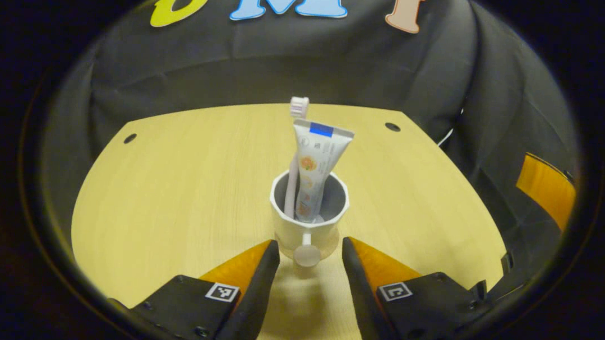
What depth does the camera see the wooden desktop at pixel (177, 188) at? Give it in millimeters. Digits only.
305
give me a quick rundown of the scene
A pale wood-look table holds a white cup with a toothbrush and a toothpaste tube standing in it. Two black and orange gripper fingers with square markers reach in from the bottom. Dark fabric hangs behind the table, with colorful letter shapes along the top of the view.
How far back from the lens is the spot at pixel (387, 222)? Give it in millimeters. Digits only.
291
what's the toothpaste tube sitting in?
It's in a white cup with a handle, which stands on the table.
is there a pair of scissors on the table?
No, there are no scissors on the table.
